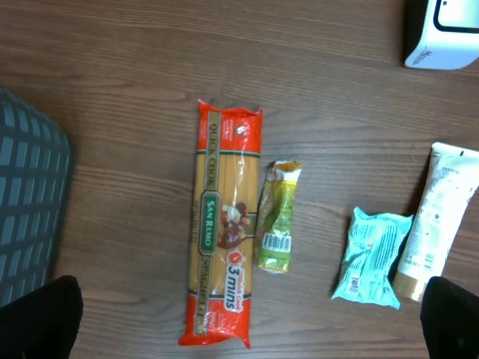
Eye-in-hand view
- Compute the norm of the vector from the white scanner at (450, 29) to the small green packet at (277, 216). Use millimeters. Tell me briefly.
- About 312 mm apart.
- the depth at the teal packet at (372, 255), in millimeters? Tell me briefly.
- The depth is 421 mm.
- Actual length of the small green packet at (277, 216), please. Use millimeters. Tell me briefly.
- close to 138 mm
